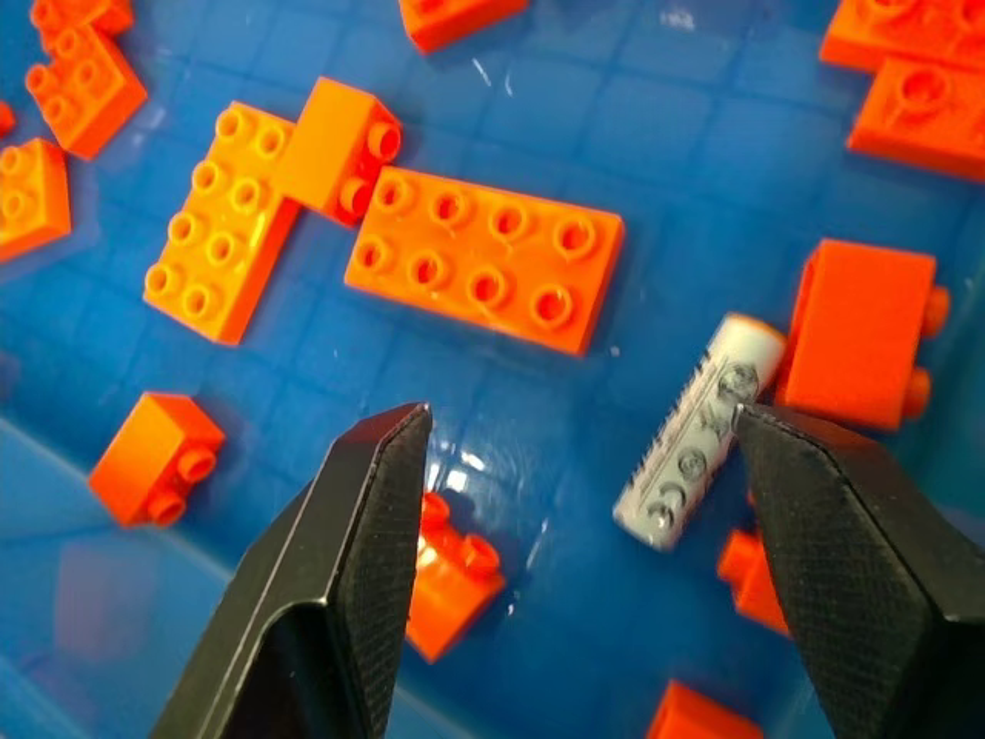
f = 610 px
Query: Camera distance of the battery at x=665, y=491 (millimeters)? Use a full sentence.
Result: The battery at x=665, y=491 has a depth from the camera of 119 mm.
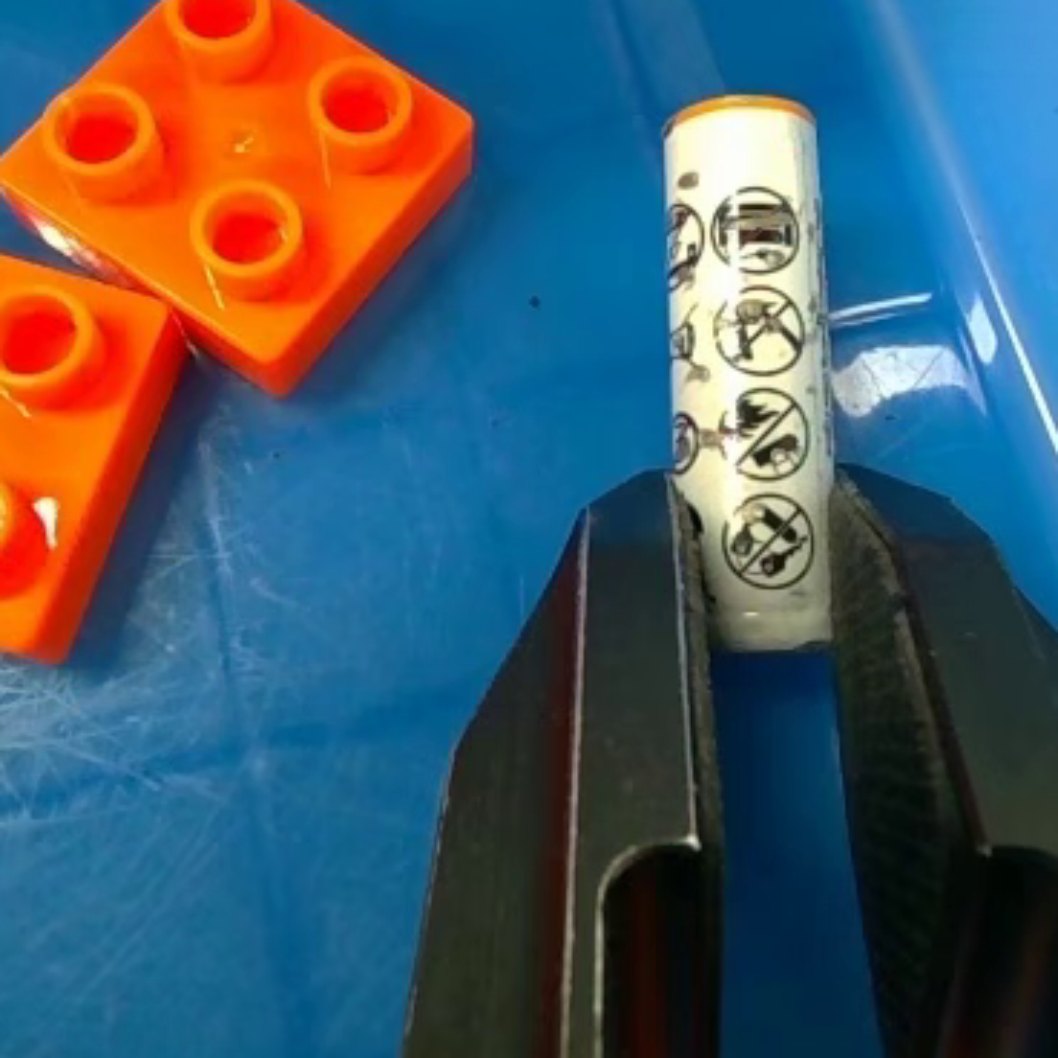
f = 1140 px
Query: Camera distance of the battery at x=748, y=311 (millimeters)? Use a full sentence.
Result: The battery at x=748, y=311 has a depth from the camera of 98 mm.
